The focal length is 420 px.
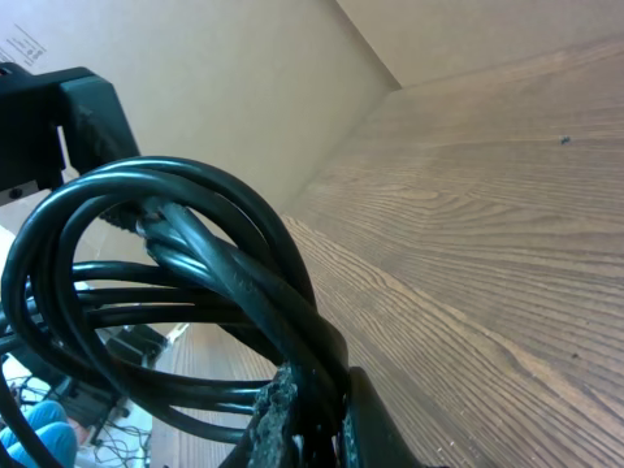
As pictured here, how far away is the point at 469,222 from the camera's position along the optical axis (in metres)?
0.443

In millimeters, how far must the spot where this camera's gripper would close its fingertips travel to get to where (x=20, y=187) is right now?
180

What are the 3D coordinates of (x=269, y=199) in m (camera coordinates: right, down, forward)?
(-0.092, -0.077, 0.952)

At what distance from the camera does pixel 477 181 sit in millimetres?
482

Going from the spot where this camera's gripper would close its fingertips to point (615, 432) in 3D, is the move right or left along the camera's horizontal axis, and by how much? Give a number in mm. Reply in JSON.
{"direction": "right", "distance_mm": 164}

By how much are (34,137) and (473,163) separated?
458mm

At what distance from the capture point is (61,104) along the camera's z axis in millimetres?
182

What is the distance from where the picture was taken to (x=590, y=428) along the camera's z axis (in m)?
0.236

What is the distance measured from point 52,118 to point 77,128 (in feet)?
0.051

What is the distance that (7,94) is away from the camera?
0.167 meters

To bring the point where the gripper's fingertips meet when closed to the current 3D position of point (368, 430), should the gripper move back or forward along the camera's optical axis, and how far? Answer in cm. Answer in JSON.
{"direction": "back", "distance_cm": 3.0}

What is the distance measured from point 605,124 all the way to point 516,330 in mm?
230

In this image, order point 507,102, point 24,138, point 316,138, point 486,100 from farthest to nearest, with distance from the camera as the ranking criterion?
1. point 316,138
2. point 486,100
3. point 507,102
4. point 24,138

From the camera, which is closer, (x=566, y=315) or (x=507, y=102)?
(x=566, y=315)

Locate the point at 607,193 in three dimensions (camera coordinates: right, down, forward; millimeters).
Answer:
(245, -34, 335)

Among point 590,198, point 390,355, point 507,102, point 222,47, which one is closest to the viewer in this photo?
point 590,198

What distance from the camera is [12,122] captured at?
0.176 metres

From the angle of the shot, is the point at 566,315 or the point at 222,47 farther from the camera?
the point at 222,47

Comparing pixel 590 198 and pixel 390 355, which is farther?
pixel 390 355

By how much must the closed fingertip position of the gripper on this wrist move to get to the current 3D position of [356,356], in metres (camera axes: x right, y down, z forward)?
(0.042, 0.093, 0.341)

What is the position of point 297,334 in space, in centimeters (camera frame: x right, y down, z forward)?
(-0.3, 2.0, 8.5)

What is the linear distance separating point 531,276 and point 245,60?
740mm

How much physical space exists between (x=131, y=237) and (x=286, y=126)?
1.296 feet

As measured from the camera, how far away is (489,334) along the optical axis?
331 millimetres

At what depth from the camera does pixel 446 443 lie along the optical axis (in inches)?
11.69

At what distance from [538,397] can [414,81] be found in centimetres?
74.7

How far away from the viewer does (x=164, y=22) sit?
0.817 meters
